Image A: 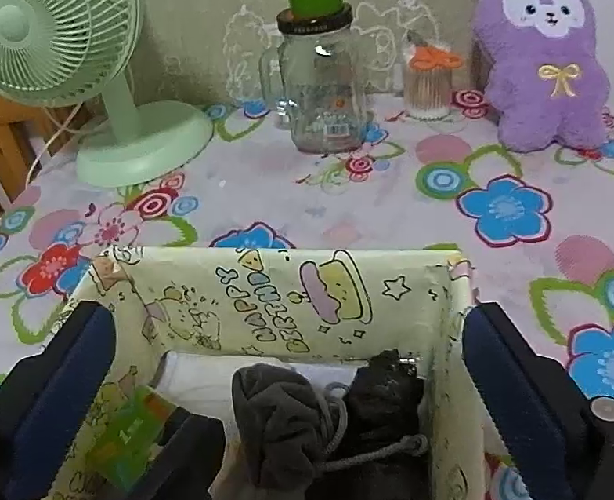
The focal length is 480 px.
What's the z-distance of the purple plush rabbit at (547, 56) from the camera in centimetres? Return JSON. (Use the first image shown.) {"result_cm": 39.5}
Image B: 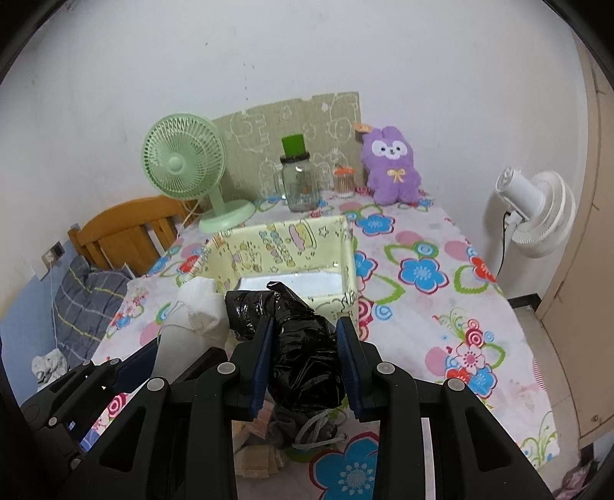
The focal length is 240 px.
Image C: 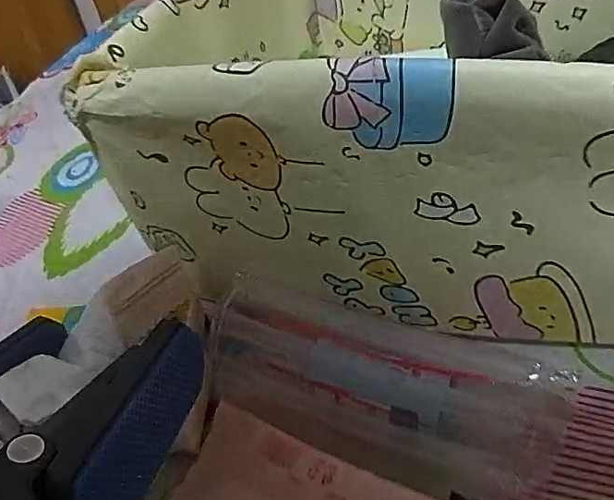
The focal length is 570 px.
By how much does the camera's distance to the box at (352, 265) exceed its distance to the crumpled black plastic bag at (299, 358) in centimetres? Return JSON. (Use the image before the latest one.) {"result_cm": 12.2}
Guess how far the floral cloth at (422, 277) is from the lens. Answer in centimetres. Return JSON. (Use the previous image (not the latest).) {"result_cm": 32.9}
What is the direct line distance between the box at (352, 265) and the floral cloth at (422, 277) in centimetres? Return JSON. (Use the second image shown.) {"result_cm": 17.0}
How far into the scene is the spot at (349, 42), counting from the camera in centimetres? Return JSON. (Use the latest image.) {"result_cm": 26.7}
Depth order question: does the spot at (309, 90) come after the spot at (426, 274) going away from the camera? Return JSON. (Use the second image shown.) {"result": true}
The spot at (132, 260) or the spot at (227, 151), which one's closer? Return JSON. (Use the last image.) {"result": "spot at (227, 151)"}
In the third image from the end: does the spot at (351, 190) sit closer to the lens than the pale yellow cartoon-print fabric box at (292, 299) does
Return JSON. {"result": false}
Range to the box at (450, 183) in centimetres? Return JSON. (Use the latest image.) {"result_cm": 12.4}
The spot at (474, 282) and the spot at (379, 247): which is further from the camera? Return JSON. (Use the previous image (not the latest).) {"result": "spot at (379, 247)"}
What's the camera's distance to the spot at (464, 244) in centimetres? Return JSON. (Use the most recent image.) {"result_cm": 13.8}
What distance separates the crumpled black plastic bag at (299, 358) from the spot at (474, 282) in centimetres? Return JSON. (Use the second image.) {"result_cm": 32.3}
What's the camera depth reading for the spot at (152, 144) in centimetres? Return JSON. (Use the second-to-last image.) {"result_cm": 40.5}
